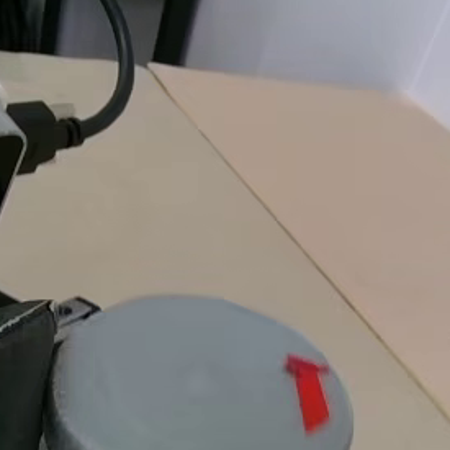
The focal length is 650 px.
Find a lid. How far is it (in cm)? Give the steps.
Pixel: (200, 419)
Edge pixels: (55, 399), (350, 443)
Size in pixels = sqrt((350 - 55)^2 + (443 - 399)^2) = 298 px
Actual size: about 4.2 cm
Depth = focal length * actual size / size in pixels = 650 * 4.2 / 298 = 9.2 cm
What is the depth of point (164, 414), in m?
0.090
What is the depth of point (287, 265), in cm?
45.3
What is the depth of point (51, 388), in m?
0.091
